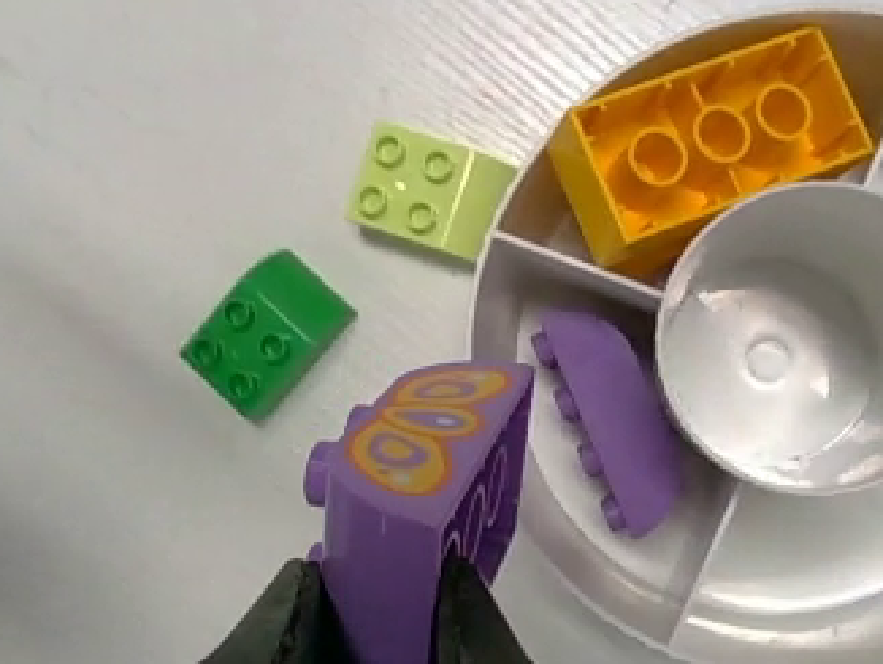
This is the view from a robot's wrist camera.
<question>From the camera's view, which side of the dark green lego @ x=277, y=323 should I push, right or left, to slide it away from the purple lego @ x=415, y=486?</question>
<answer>right</answer>
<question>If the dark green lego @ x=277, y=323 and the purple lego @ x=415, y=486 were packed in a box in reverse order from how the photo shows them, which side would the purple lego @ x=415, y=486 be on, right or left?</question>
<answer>left</answer>
